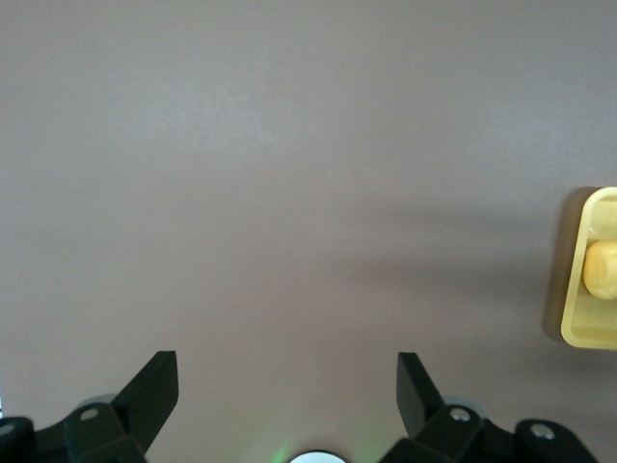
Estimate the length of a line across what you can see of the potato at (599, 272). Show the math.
True span: about 9.1 cm
Edges: (599, 240), (599, 298)
Apparent span = 298 - 240 = 58 px
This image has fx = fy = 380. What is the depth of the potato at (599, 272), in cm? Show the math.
Distance = focal length * true span / apparent span = 380 * 9.1 / 58 = 59.6 cm
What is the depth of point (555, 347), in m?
0.636
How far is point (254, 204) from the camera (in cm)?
63.1
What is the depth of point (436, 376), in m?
0.666
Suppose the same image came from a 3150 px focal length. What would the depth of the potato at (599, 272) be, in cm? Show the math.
Distance = focal length * true span / apparent span = 3150 * 9.1 / 58 = 494.2 cm
